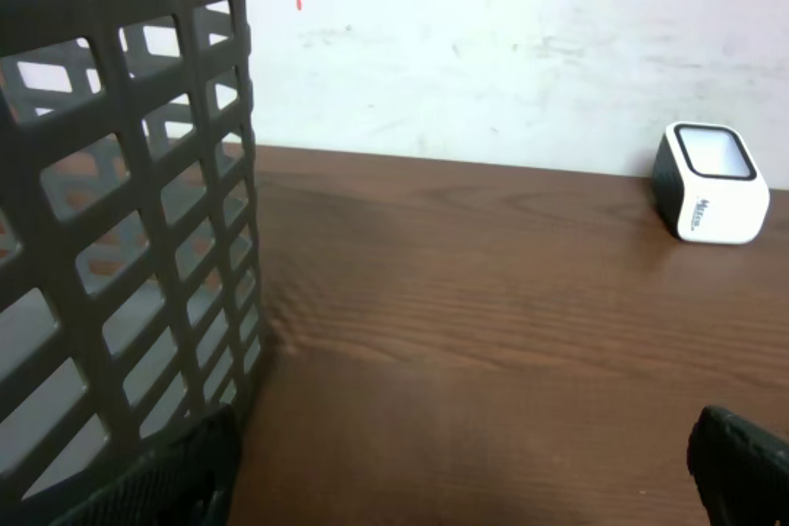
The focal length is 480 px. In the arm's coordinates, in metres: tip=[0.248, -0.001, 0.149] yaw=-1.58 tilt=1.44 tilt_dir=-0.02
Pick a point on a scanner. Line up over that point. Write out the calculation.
Scanner: at (710, 186)
Where the gripper would land: below the image
Offset right in the image ~ 0.240 m
Offset up in the image ~ 0.346 m
Image right, in the arm's axes = (cos(yaw), sin(yaw)) = (cos(-1.58), sin(-1.58)) = (-0.009, -1.000)
Image up, in the arm's axes = (-sin(yaw), cos(yaw)) = (1.000, -0.009)
Move = offset right * image right + offset up * image up = 0.240 * (-0.009, -1.000) + 0.346 * (1.000, -0.009) = (0.344, -0.243) m
New position = tip + move = (0.248, -0.001) + (0.344, -0.243) = (0.592, -0.244) m
Distance to move = sqrt(0.344**2 + (-0.243)**2) = 0.421 m
Lined up to begin with (within 0.02 m)? 0.421 >= 0.02, so no
